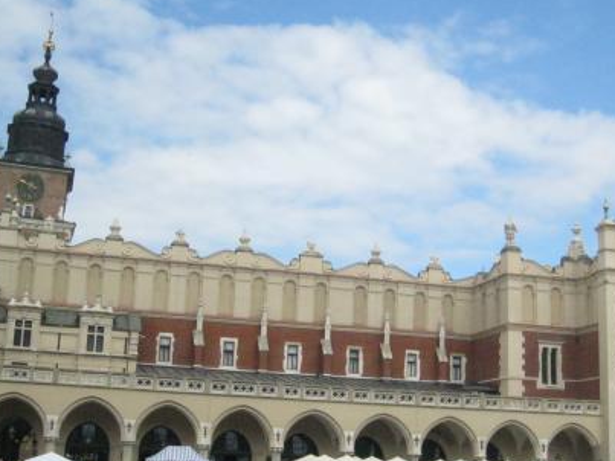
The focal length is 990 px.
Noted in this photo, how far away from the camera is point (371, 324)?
56.5 m

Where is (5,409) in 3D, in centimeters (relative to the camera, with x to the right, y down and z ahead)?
(-1408, 836, 4613)

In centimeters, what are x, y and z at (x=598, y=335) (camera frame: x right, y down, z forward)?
(1568, 562, 5281)

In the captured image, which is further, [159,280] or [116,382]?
[159,280]

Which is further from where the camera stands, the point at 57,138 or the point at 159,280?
the point at 57,138

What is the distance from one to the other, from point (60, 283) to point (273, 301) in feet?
38.2

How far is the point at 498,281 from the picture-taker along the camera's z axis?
56.3 metres

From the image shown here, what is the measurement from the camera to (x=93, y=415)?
1867 inches

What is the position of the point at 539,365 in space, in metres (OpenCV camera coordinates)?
(12.87, 7.50, 54.49)

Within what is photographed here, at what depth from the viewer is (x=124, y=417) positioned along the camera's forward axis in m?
44.7

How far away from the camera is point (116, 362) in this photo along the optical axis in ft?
164

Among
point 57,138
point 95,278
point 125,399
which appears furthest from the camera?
point 57,138

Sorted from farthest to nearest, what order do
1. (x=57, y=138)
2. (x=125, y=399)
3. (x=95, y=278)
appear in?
1. (x=57, y=138)
2. (x=95, y=278)
3. (x=125, y=399)

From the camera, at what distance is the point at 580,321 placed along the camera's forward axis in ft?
182

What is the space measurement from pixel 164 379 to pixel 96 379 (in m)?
3.05

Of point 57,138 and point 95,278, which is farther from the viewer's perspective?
point 57,138

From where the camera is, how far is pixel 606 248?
5325 cm

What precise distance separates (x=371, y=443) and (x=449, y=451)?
422cm

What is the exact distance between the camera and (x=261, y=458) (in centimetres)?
4927

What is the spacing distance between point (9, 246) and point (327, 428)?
1925 cm

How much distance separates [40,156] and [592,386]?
40.3 metres

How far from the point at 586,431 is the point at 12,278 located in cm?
3094

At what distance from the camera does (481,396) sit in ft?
163
